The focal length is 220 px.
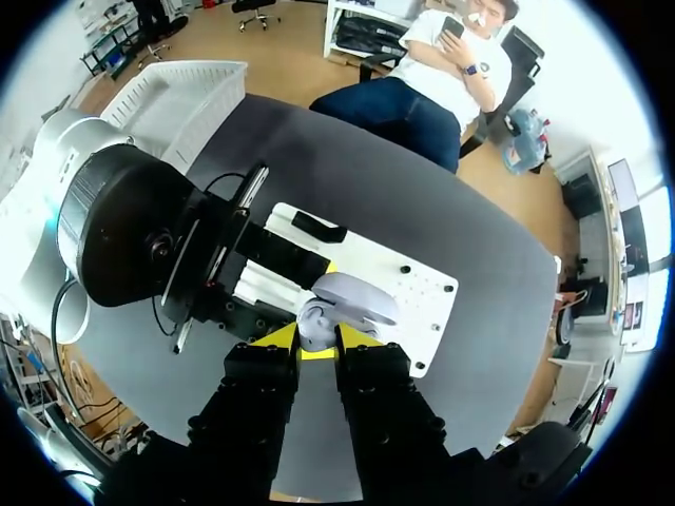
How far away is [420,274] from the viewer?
298 mm

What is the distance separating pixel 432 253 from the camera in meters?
0.312

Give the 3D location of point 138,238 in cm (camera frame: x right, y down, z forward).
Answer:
(-7.5, -0.3, 6.7)

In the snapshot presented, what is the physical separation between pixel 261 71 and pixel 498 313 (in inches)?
78.39

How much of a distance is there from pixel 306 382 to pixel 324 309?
8.58 inches

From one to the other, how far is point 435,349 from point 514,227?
0.309m

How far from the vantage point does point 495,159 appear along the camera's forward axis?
1323mm

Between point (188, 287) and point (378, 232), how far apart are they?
25.9 centimetres

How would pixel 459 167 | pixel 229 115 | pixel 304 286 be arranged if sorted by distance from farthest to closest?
pixel 459 167 > pixel 229 115 > pixel 304 286

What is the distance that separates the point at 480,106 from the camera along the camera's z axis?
0.645 metres

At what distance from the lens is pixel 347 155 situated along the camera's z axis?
335 mm

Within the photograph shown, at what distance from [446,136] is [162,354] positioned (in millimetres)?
969

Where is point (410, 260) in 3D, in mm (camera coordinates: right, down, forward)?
(121, 22, 300)

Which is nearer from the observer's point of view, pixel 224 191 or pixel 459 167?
pixel 224 191

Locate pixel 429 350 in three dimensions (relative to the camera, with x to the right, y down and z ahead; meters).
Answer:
(0.153, 0.154, 0.275)

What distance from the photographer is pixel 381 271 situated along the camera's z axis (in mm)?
294

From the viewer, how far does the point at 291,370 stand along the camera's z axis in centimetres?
7.7

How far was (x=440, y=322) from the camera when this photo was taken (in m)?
0.285

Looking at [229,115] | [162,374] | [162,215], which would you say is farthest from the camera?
[229,115]

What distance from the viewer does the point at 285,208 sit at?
30.1 centimetres

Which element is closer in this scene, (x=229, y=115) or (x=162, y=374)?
(x=162, y=374)

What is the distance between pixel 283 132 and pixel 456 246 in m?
0.341
